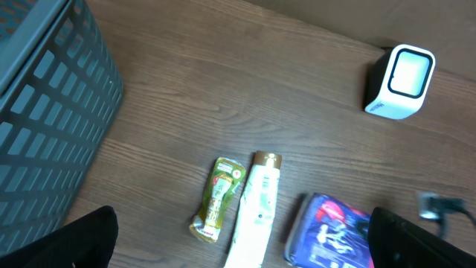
Calculate the tool-frame translation, excluding approach, that aligns the gripper with the slatted grey basket at (44, 97). (Unit: centimetres) Reply in plain English. Translate 19.0 cm left and 0.2 cm up.
